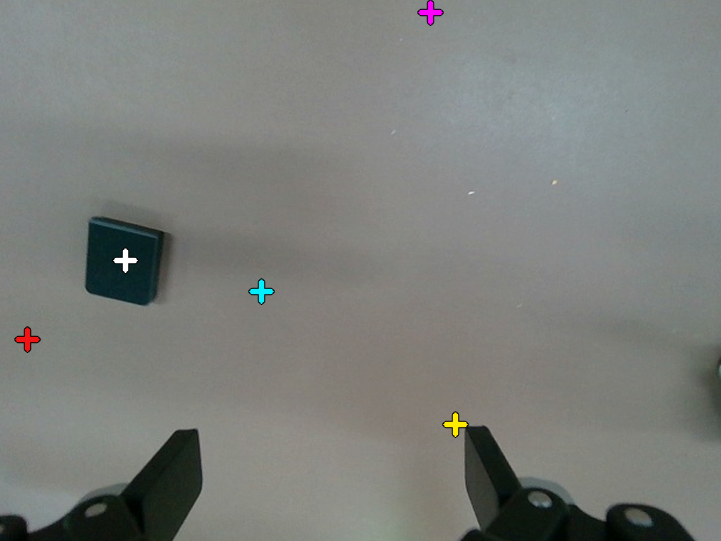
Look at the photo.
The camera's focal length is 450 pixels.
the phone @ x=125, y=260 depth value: 0.467 meters.
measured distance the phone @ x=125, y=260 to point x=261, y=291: 0.143 meters.
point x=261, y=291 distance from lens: 0.492 meters.
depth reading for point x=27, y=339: 0.517 meters.
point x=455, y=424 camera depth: 0.538 meters.
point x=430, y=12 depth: 0.405 meters.
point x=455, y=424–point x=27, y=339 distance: 0.512 meters.
